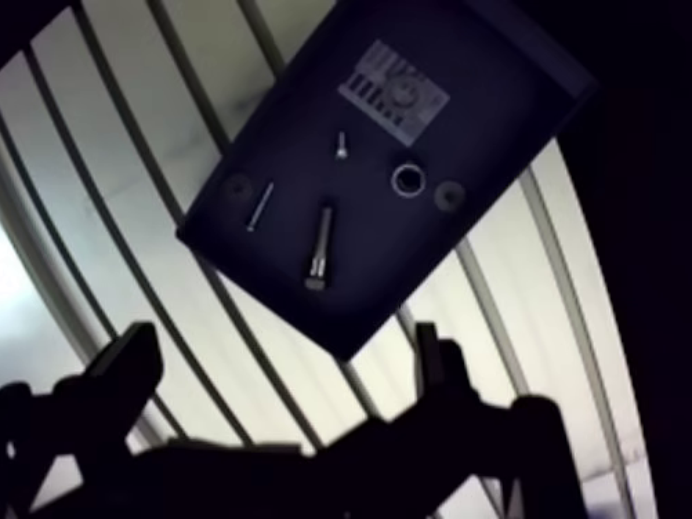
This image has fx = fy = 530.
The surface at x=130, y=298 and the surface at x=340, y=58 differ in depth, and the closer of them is the surface at x=340, y=58.
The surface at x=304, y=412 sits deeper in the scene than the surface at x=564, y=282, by 2.0 in.
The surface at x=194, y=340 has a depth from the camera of 13.8 in.
